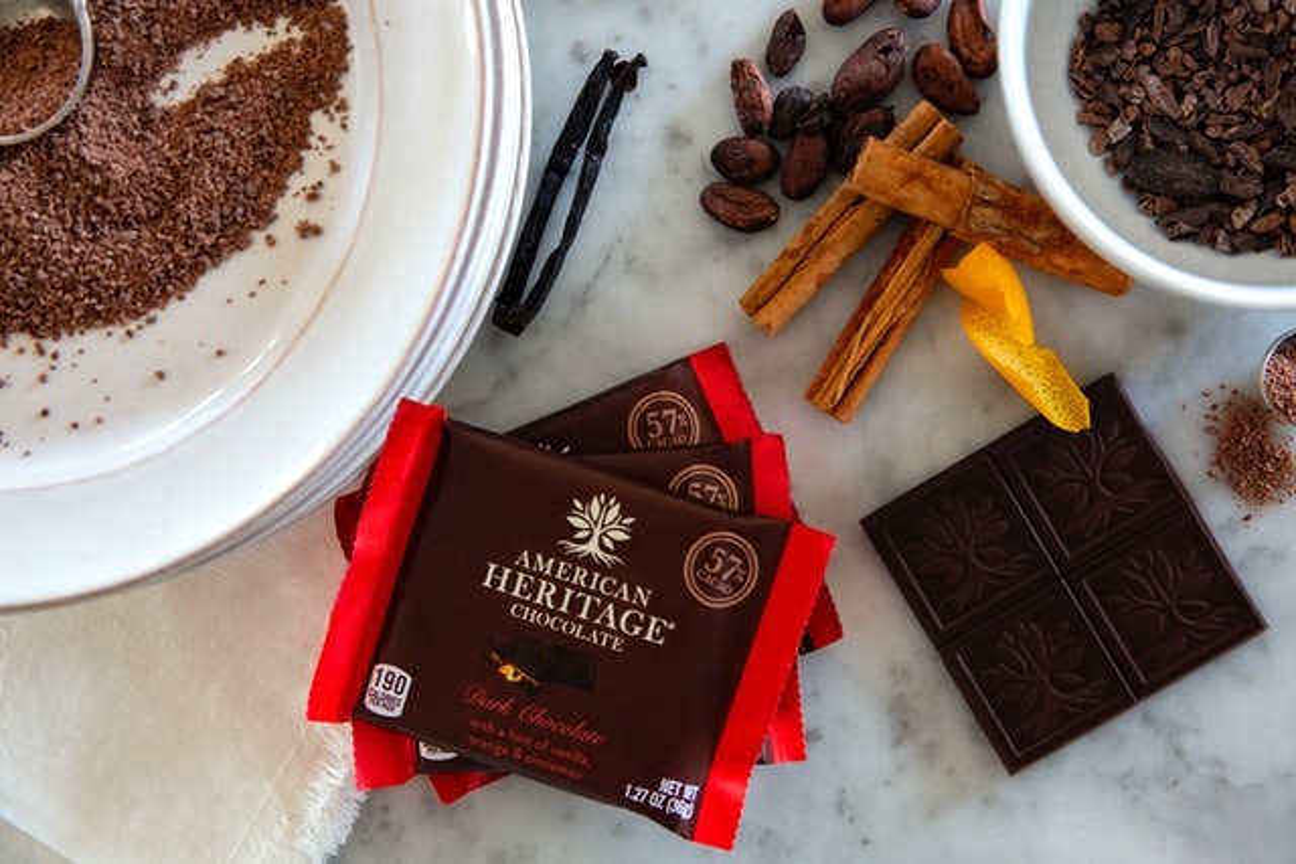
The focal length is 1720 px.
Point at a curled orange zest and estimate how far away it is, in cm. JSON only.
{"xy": [1013, 336], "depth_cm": 39.9}
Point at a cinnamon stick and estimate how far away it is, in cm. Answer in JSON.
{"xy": [983, 213], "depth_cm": 39.4}
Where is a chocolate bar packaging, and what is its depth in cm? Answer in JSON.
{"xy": [568, 622], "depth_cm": 38.7}
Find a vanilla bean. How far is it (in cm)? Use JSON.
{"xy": [553, 181], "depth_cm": 40.9}
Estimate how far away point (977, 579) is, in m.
0.407
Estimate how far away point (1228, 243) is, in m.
0.379
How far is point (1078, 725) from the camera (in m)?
0.406
